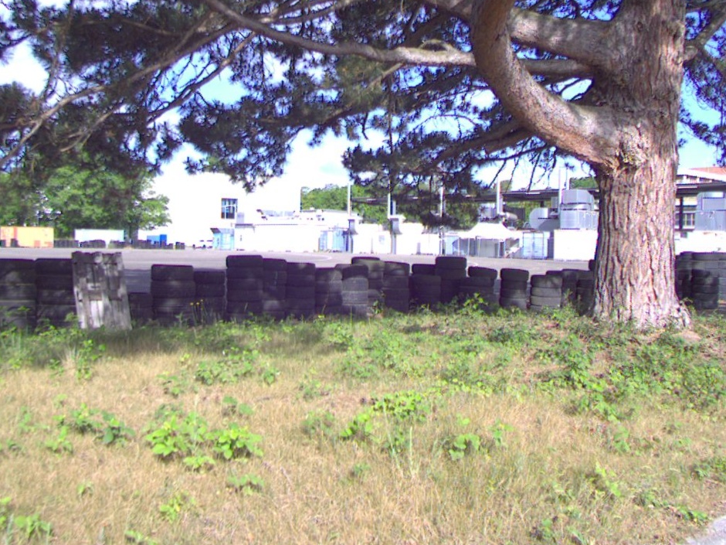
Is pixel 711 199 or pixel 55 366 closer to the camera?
pixel 55 366

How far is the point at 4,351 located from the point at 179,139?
178 inches

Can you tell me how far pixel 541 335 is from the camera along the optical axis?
379 inches

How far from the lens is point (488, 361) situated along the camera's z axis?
7.89 metres

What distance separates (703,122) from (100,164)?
12.2 metres

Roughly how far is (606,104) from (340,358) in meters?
4.83

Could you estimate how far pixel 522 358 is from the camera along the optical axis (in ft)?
27.2

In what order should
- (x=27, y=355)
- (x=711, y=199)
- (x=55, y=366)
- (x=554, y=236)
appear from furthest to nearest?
(x=554, y=236)
(x=711, y=199)
(x=27, y=355)
(x=55, y=366)

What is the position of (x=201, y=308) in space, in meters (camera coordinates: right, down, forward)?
(-2.59, 0.56, 12.16)

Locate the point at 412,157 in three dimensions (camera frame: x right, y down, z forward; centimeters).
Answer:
(98, -222, 1550)

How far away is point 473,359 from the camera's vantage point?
8.01 m

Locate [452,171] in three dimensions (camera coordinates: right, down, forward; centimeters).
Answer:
(167, -185, 1469)

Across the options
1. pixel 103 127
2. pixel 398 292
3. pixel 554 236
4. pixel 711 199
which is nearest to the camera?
pixel 103 127

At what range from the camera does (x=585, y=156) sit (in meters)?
9.74

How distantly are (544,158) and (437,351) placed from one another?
17.0 feet

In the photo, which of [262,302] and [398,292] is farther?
[398,292]

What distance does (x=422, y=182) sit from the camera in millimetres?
17466

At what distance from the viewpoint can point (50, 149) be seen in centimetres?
795

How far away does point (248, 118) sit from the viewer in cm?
1158

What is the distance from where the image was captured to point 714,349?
884cm

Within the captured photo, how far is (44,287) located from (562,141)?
7.02m

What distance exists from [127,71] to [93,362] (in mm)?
2889

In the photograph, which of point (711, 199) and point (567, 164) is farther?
point (711, 199)
